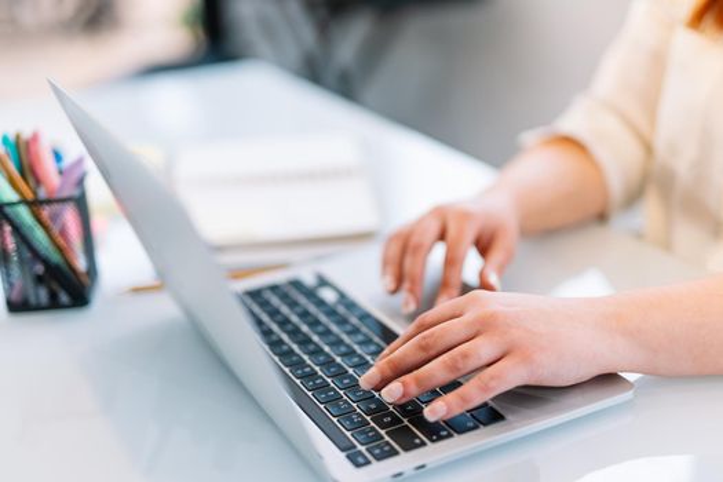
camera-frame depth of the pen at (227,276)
~1.30 m
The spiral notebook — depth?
~1.45 m
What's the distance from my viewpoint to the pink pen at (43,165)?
~1.21 m
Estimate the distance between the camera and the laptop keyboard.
~1.10 m
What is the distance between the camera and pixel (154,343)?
~1.18 m
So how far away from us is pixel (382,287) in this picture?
~1.23 m
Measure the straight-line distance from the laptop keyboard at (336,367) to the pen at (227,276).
~0.24 m
